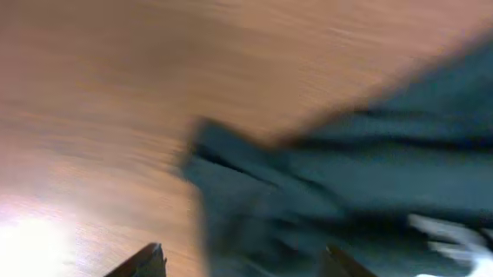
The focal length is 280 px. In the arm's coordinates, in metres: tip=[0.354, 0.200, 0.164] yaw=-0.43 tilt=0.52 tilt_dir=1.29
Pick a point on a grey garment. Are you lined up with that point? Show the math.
Grey garment: pixel (417, 155)
Spot straight below the gripper: (256, 207)
Error right in the image ~ 0.148 m
Error up in the image ~ 0.048 m
Image right, in the arm's axes = (cos(yaw), sin(yaw)) = (cos(-0.43), sin(-0.43)) = (0.909, -0.417)
Image up, in the arm's axes = (-sin(yaw), cos(yaw)) = (0.417, 0.909)
Move = error right * image right + error up * image up = 0.148 * (0.909, -0.417) + 0.048 * (0.417, 0.909) = (0.155, -0.018) m
Target = tip + move = (0.354, 0.200) + (0.155, -0.018) = (0.509, 0.182) m
Length of the move = sqrt(0.155**2 + (-0.018)**2) = 0.156 m
Lined up (within 0.02 m)? 0.156 >= 0.02, so no
